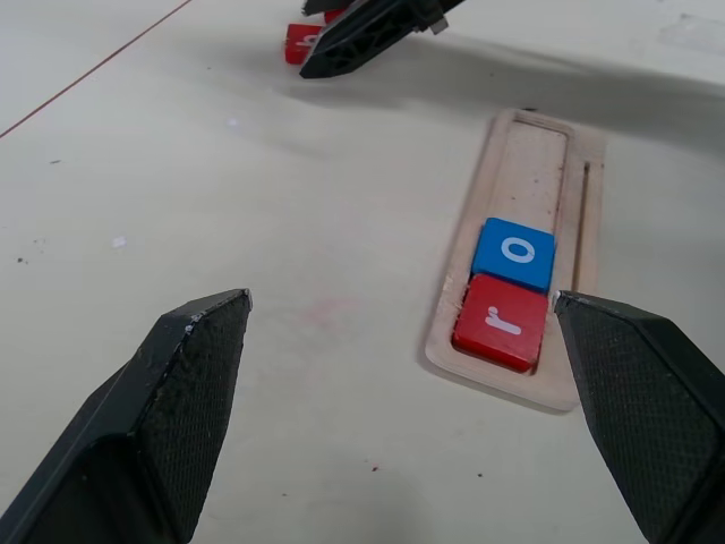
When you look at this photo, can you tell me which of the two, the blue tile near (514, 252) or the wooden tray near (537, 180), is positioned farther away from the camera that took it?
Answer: wooden tray
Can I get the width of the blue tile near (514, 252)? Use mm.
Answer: 30
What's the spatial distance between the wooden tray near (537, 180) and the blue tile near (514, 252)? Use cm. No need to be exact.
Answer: 6
